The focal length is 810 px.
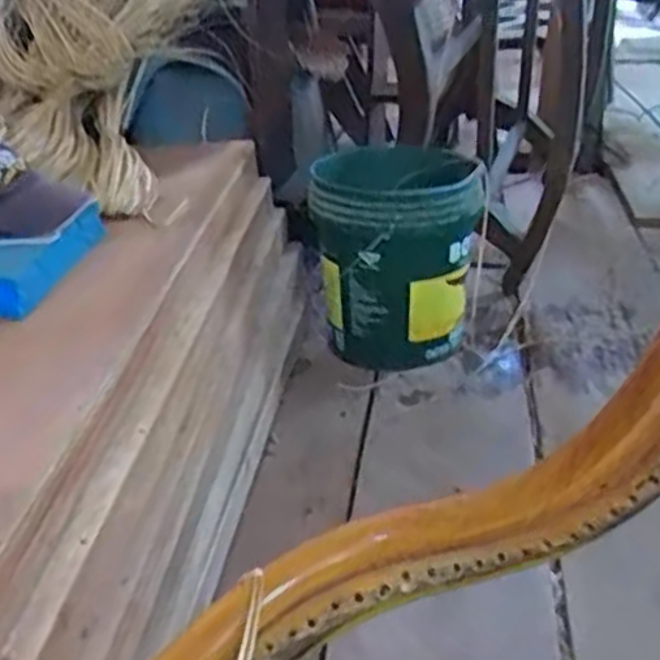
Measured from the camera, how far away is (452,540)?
1.413 feet

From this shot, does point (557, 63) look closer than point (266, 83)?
No

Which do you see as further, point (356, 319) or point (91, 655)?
point (356, 319)

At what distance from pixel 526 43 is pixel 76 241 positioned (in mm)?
1436

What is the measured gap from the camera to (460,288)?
4.648 ft

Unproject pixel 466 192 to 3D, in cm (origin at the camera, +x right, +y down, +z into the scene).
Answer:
(23.1, -23.3, 137.3)

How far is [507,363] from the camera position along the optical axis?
4.785 ft

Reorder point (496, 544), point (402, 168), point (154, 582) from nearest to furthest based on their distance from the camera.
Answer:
1. point (496, 544)
2. point (154, 582)
3. point (402, 168)

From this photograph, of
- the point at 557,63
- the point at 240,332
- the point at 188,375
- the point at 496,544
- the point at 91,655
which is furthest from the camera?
the point at 557,63

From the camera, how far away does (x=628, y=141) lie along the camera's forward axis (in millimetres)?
2684

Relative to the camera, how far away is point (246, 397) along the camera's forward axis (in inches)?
45.77

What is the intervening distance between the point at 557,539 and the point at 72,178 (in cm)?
100.5

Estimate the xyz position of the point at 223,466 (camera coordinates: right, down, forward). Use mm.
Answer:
(-138, 177, 1053)

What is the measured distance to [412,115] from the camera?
160.5 cm

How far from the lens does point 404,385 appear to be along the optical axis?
1392 millimetres

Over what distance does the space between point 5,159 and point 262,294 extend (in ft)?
1.547

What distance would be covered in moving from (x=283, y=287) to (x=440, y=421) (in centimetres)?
40.7

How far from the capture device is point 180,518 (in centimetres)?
92.0

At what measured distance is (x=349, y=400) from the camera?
4.536 feet

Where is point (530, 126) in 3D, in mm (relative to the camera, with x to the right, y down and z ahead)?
(518, -524, 2097)

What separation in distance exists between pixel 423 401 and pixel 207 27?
847mm

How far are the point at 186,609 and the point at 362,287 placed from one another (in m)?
0.652

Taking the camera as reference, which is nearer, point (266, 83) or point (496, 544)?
point (496, 544)
